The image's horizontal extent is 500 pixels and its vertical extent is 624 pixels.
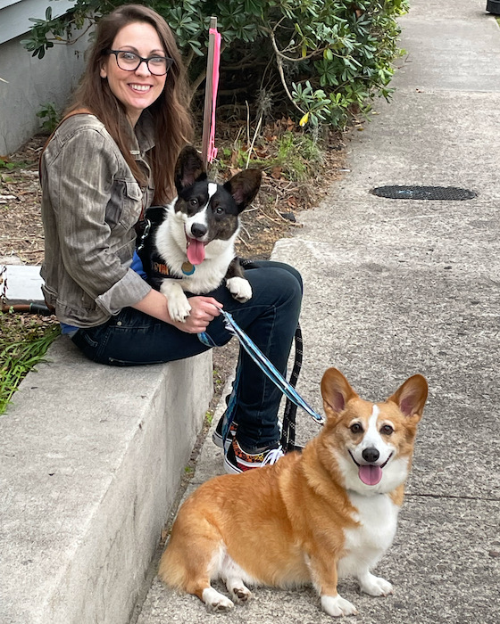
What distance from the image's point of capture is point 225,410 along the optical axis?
3.89 metres

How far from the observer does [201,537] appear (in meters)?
2.81

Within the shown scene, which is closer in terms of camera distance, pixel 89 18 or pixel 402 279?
pixel 402 279

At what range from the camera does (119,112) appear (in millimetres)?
3160

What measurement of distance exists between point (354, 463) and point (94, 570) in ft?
2.96

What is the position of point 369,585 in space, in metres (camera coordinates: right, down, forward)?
(0.42, 0.96, 2.85)

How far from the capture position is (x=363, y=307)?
5133 millimetres

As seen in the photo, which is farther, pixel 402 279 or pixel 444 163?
pixel 444 163

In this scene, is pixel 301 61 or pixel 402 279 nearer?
pixel 402 279

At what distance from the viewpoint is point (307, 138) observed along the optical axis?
7574mm

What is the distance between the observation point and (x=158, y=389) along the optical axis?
3.05 m

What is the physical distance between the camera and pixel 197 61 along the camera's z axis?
7.54 m

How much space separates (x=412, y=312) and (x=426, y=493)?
182 centimetres

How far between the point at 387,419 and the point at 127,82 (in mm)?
1612

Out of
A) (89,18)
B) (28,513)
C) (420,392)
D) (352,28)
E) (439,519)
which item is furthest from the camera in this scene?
(352,28)

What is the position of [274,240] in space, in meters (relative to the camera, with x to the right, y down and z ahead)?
(0.18, -0.54, 6.13)

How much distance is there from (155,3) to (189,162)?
10.8 feet

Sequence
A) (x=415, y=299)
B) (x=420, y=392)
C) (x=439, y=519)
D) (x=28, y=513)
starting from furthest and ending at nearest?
(x=415, y=299) > (x=439, y=519) > (x=420, y=392) > (x=28, y=513)

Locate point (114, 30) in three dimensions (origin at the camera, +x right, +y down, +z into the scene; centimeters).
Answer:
(-52, -109, 314)

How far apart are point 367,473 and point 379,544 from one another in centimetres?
26

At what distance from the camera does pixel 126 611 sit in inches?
105

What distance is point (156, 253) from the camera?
3.30 metres

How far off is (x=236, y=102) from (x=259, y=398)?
17.6ft
